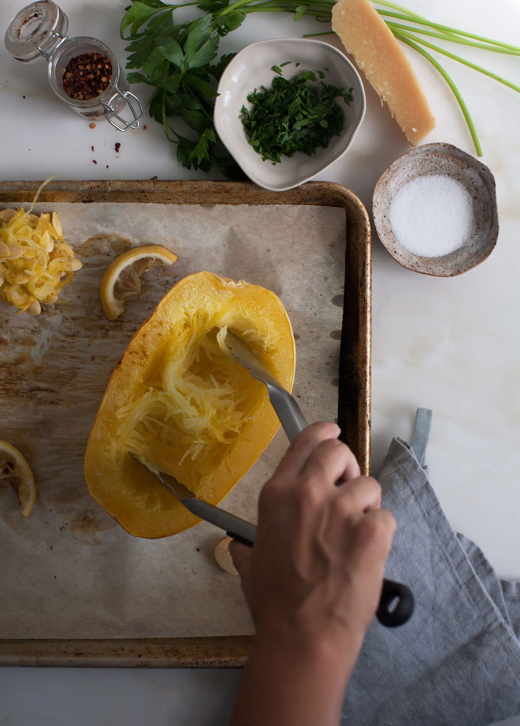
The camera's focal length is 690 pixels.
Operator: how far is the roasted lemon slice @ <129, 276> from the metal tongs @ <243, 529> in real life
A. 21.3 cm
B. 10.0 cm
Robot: A. 21.3 cm
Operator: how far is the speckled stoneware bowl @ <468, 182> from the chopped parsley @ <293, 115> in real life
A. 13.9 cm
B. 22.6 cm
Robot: A. 13.9 cm
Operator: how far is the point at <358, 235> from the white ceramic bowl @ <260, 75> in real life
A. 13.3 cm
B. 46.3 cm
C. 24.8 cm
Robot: A. 13.3 cm
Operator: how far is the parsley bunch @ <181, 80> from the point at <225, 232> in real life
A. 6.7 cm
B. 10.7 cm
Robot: B. 10.7 cm
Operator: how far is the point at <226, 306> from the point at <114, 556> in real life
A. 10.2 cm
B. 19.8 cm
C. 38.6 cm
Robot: B. 19.8 cm
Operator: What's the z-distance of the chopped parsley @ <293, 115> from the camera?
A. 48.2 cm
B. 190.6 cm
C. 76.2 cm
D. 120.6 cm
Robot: A. 48.2 cm
